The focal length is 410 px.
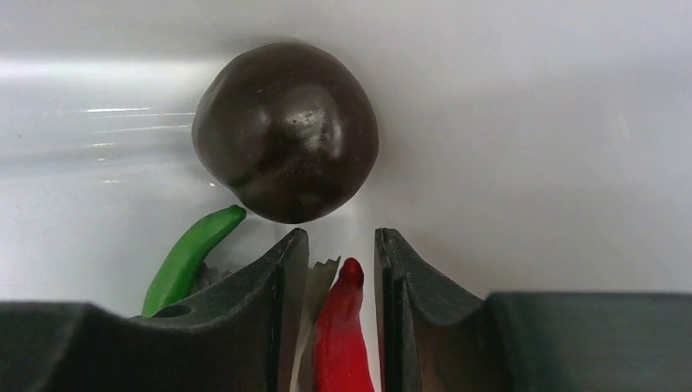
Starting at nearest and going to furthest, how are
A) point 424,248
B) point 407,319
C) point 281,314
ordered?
point 407,319
point 281,314
point 424,248

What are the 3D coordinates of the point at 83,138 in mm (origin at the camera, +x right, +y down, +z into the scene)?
(-91, -20, 144)

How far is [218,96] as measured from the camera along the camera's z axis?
12.8 centimetres

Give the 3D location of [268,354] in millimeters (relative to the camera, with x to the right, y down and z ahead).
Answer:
(-17, 35, 90)

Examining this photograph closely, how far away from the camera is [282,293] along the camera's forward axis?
0.105 meters

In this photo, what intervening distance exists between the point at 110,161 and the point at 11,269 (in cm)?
4.6

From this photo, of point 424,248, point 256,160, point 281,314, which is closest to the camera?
point 281,314

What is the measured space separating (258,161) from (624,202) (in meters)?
0.097

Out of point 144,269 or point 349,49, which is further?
point 144,269

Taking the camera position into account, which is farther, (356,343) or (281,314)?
(356,343)

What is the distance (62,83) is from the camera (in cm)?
14.0

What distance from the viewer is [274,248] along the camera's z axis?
0.395ft

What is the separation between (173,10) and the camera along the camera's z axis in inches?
4.91

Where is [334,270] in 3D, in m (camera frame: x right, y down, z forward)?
(-0.005, 0.031, 0.172)

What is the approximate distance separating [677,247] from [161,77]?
16.0cm

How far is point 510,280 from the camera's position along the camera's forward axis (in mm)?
113

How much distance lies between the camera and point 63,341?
33 millimetres

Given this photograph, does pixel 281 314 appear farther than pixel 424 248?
No

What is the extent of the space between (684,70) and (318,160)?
91mm

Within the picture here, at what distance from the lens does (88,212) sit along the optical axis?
5.74 inches

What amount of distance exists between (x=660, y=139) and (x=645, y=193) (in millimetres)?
11

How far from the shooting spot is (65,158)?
0.466 ft

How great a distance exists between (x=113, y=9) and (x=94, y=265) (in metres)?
0.087
